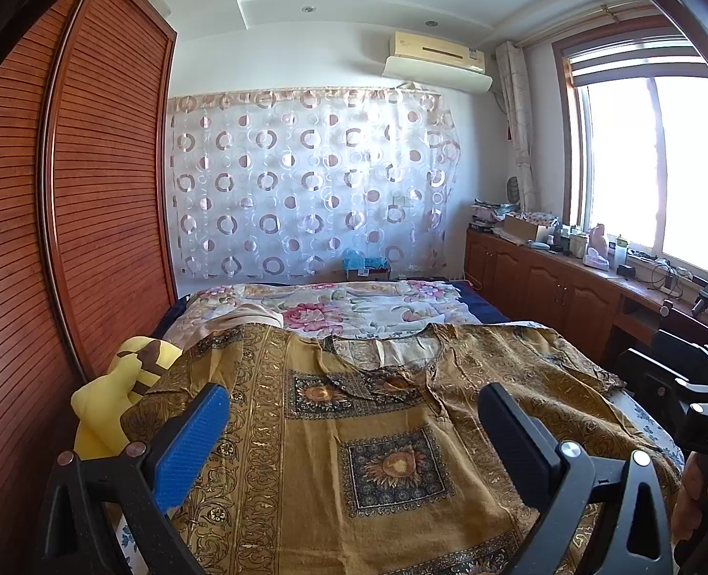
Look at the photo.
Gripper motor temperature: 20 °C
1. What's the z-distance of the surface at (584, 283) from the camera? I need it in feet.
4 feet
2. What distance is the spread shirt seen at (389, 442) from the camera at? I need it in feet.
1 foot
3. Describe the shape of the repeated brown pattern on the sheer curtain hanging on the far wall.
The pattern is made of round rings and circles.
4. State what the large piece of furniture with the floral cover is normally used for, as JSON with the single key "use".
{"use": "sleeping"}
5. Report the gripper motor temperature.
The gripper motor temperature is 20 °C.
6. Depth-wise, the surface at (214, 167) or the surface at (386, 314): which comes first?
The surface at (386, 314)
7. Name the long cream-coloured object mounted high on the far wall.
It is an air conditioner.
